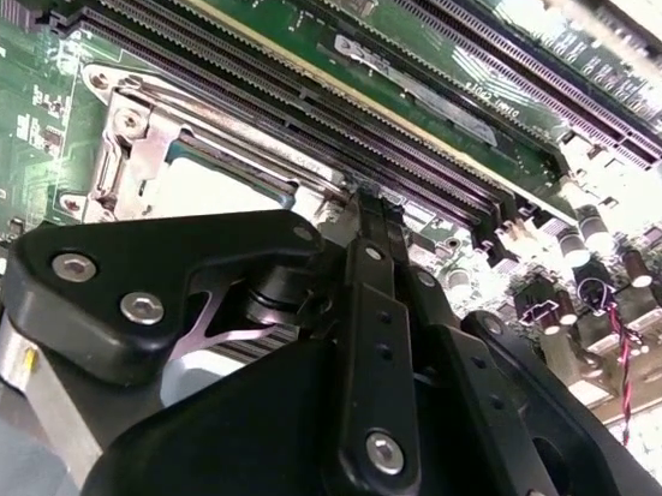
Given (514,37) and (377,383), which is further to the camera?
(514,37)

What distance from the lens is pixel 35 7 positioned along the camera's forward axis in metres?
0.11

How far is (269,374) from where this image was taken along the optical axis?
0.247 feet

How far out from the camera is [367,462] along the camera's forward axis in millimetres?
60

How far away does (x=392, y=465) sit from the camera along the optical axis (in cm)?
6.1

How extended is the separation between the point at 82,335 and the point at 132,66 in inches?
3.77

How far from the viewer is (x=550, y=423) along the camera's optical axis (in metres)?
0.10

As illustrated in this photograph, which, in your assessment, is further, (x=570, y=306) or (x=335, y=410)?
(x=570, y=306)

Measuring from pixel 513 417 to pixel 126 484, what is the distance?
6.0 centimetres

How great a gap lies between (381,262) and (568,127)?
0.07 metres

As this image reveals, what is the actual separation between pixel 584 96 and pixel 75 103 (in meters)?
0.14

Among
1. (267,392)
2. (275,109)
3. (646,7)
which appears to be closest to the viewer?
(646,7)

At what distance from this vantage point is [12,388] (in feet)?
0.26

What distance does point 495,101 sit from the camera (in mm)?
133

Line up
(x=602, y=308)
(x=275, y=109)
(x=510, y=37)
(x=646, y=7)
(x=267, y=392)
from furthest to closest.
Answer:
(x=602, y=308)
(x=275, y=109)
(x=510, y=37)
(x=267, y=392)
(x=646, y=7)

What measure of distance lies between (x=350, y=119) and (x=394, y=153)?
0.02 meters

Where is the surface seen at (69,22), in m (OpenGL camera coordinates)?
(-0.064, 0.055, -0.116)

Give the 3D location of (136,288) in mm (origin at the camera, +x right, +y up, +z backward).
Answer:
(-31, -6, -75)

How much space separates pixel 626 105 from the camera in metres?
0.13

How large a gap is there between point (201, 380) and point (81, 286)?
6.75 inches

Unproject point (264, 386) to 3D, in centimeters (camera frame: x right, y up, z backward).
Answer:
(-1.0, -2.1, -7.3)

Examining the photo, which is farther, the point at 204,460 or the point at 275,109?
the point at 275,109

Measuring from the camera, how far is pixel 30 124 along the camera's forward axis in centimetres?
15.3
